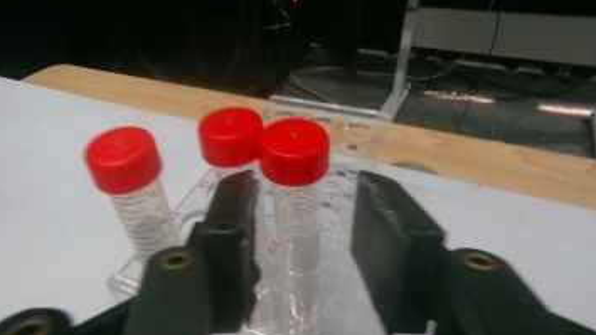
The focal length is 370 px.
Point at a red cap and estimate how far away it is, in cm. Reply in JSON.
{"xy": [123, 164], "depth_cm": 10.3}
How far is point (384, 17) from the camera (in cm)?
190.4
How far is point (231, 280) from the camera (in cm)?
7.5
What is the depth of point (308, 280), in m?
0.136
